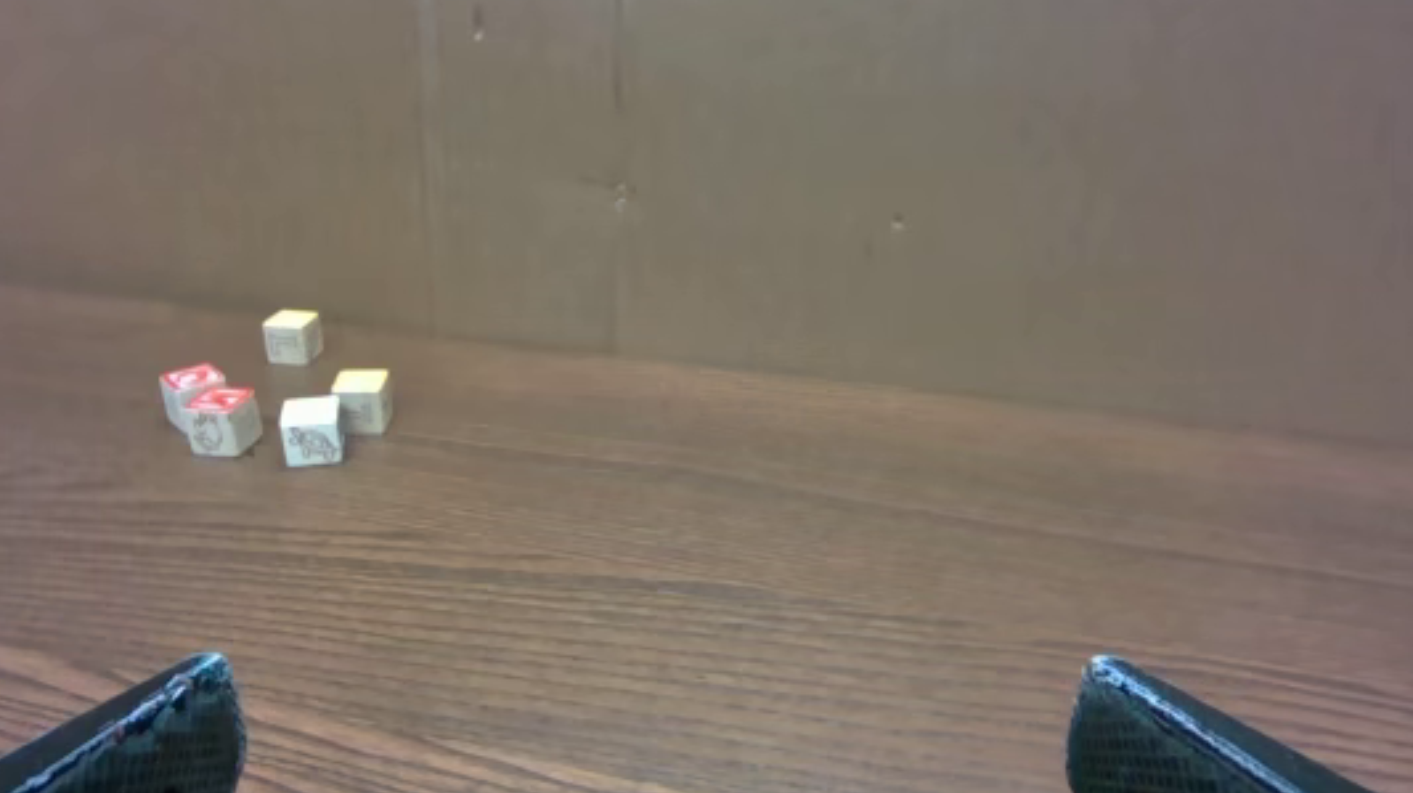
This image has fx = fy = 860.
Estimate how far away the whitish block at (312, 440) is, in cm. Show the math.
Actual size ~ 3.8 cm
Endpoints: (309, 400), (315, 466)
Apparent size = sqrt((315 - 309)**2 + (466 - 400)**2) = 66 px
Depth = focal length * actual size / apparent size = 860 * 3.8 / 66 = 49.5 cm
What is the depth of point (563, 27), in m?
0.57
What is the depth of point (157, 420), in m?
0.54
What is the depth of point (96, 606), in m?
0.38
